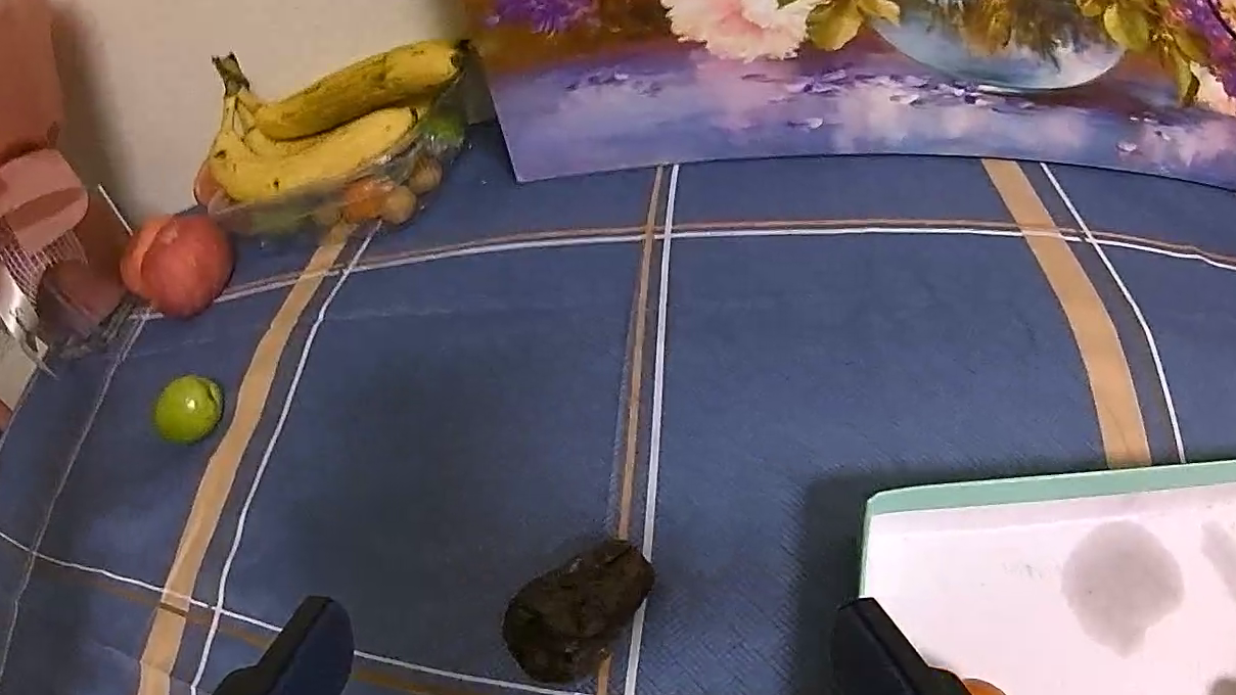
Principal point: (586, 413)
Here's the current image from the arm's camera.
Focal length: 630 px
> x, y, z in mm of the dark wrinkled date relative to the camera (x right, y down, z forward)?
(-2, 60, 190)
